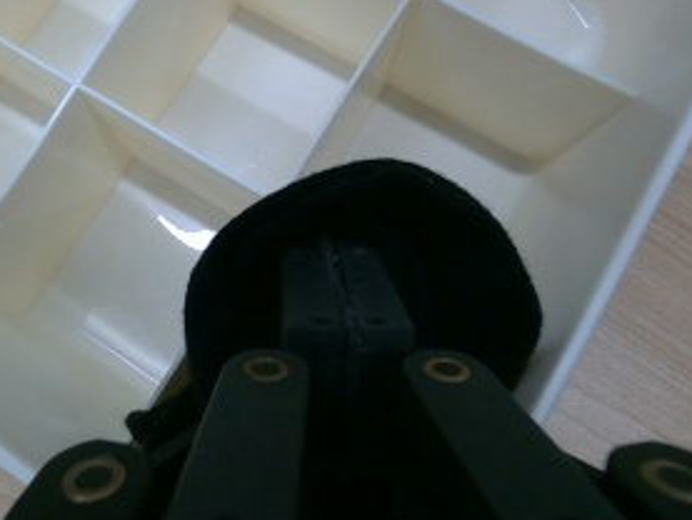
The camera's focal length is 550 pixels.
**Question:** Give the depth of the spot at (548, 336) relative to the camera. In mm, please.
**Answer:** 83mm

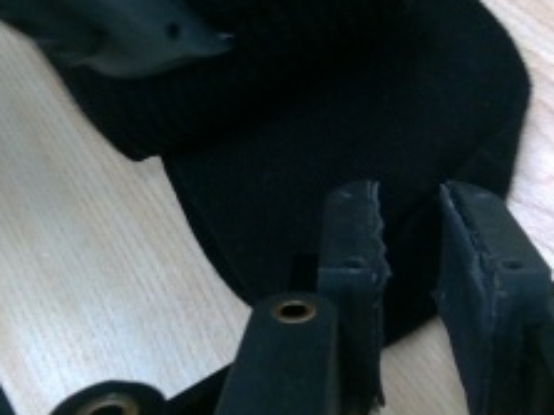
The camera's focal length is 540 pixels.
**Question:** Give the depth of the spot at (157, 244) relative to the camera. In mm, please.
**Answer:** 140mm

